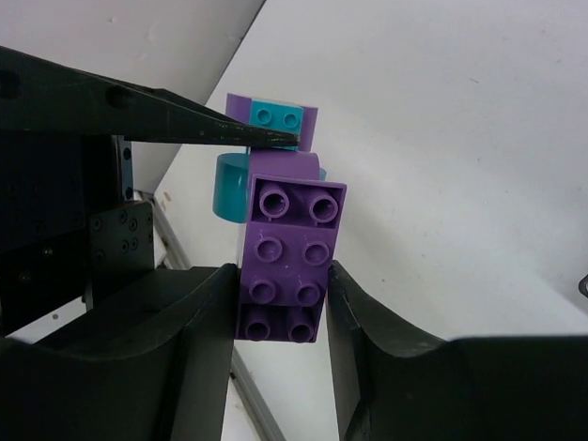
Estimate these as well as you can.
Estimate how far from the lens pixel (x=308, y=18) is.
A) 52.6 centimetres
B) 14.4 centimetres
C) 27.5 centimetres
A
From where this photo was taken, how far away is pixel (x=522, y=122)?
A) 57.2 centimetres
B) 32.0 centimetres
B
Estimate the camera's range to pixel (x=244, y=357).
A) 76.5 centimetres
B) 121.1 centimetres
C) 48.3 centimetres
C
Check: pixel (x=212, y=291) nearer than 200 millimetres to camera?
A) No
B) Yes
B
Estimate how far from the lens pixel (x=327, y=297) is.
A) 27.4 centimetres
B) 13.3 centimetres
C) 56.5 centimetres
B
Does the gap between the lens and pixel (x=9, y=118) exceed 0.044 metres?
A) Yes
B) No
A
